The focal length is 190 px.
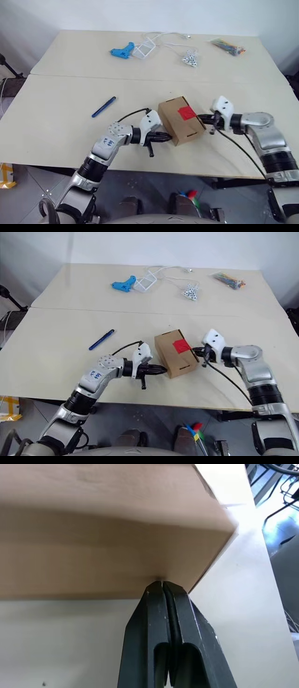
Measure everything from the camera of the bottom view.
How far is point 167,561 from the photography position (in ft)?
0.274

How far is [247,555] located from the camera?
174 mm

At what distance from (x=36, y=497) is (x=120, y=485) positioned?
2.9 cm

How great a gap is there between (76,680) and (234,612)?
0.105 m

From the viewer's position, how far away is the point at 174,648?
6.0 centimetres

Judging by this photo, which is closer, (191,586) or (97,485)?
(97,485)

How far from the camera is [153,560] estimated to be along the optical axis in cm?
8.1

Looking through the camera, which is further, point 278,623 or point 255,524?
point 255,524

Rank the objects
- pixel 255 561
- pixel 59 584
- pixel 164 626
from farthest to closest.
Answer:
pixel 255 561 > pixel 59 584 > pixel 164 626

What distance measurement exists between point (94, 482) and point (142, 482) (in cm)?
1.9

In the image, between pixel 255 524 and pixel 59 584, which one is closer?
pixel 59 584

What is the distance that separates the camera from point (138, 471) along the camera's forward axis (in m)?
0.078

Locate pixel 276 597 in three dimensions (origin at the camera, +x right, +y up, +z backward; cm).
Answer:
(10.4, -1.7, -14.7)

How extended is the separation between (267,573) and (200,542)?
124mm

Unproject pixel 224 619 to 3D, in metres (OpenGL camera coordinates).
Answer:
(0.050, -0.028, -0.120)

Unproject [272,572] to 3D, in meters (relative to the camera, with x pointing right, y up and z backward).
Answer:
(0.113, 0.004, -0.166)

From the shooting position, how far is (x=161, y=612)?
6.6 centimetres

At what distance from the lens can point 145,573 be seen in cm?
8.9

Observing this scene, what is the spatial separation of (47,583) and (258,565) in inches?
6.70

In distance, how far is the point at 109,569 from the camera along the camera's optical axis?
0.268 ft

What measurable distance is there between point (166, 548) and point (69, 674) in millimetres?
74

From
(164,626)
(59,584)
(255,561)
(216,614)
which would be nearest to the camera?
(164,626)

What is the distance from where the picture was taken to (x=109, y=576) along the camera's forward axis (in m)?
0.086
